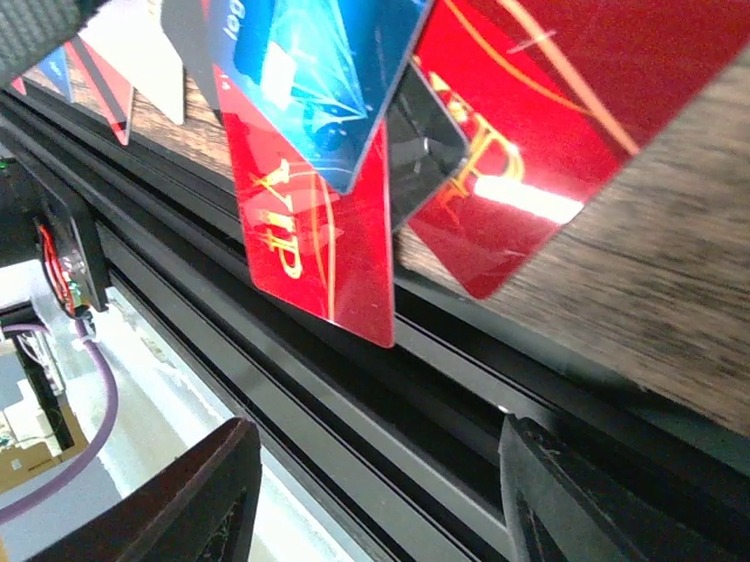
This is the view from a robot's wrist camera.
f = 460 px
Suppose the red credit card at (558, 90) and the blue card at (319, 63) swapped positions. From the camera's view, which side of the red credit card at (558, 90) would the blue card at (319, 63) sit on, right or left?
Answer: right
Suppose the planner flips the frame vertically. Which side, left or right, holds the red credit card at (558, 90)?
Answer: right
